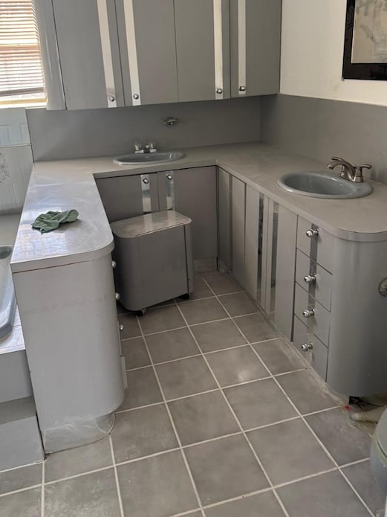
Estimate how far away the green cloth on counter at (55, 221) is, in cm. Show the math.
Opposite edges: (31, 227), (77, 211)
Actual size ≈ 20.4 cm
Size in the image = √((77 - 31)² + (227 - 211)²) = 49 px
Focal length ≈ 440 px
Distance from the camera = focal length · actual size / size in the image = 440 · 20.4 / 49 = 183.2 cm
